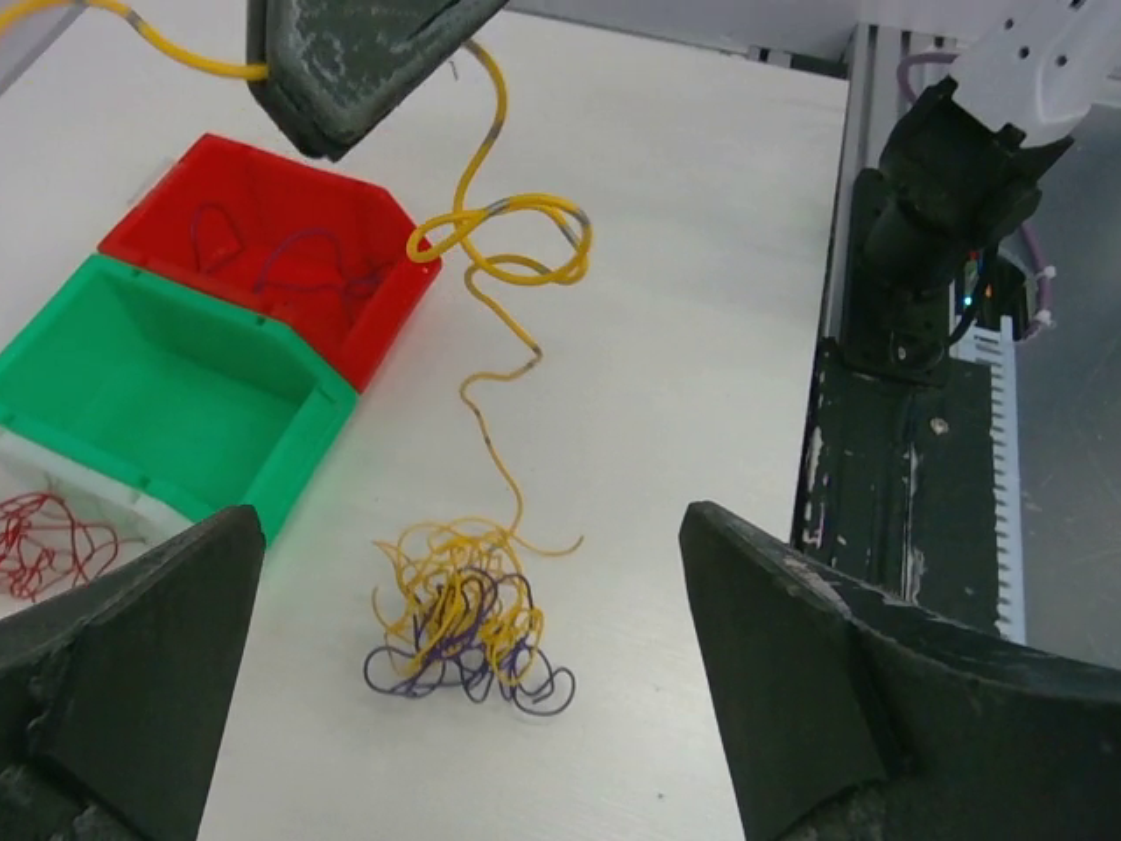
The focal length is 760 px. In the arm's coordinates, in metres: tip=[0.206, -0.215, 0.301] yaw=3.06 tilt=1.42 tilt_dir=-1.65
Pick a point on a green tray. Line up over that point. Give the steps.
Green tray: at (149, 381)
Spot straight below the gripper: (488, 738)
Gap right in the picture ~ -0.223 m
Gap up in the picture ~ 0.224 m
Picture right, in the arm's axes = (cos(yaw), sin(yaw)) = (cos(3.06), sin(3.06)) = (-0.997, 0.082)
Picture up, in the arm's axes = (-sin(yaw), cos(yaw)) = (-0.082, -0.997)
Move = gap right * picture right + gap up * picture up = -0.223 * (-0.997, 0.082) + 0.224 * (-0.082, -0.997) = (0.204, -0.242) m
New position = tip + move = (0.206, -0.215) + (0.204, -0.242) = (0.410, -0.457) m
Length of the move = sqrt(0.204**2 + (-0.242)**2) = 0.317 m
Already lined up (within 0.02 m)? 0.317 >= 0.02, so no
